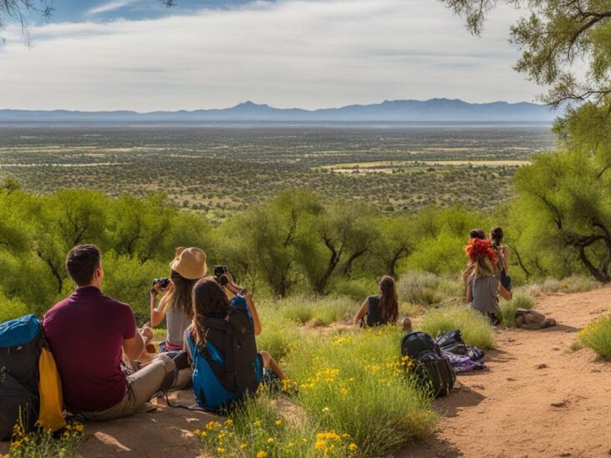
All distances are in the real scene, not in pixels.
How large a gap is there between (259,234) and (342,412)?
92.6 ft

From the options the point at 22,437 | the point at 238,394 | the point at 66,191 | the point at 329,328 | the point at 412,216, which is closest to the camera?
the point at 22,437

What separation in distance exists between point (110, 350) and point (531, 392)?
13.6 ft

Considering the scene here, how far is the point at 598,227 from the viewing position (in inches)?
958

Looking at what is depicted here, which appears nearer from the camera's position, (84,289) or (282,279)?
(84,289)

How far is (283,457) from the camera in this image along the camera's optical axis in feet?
13.1

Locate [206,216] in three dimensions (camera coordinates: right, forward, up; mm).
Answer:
(-10212, 64504, 1253)

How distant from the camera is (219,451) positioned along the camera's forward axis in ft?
14.1

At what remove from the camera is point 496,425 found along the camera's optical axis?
539cm

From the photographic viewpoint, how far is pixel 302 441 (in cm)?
406

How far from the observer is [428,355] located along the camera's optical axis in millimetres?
6402

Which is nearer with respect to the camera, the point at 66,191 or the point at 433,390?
the point at 433,390

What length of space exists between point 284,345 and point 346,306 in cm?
720

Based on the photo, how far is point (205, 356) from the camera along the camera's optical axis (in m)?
5.60

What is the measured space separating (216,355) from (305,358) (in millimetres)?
1617

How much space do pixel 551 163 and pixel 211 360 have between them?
898 inches

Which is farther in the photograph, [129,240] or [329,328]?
[129,240]

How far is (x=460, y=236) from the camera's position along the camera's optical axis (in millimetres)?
36049

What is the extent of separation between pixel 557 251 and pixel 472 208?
147 feet

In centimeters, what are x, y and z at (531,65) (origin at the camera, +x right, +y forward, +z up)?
(391, 1090, 284)

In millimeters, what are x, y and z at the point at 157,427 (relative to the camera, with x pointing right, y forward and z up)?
(-1279, 5395, -1715)

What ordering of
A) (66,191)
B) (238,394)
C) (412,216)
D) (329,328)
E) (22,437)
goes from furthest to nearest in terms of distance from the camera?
1. (412,216)
2. (66,191)
3. (329,328)
4. (238,394)
5. (22,437)

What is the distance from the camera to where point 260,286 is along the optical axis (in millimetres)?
33364
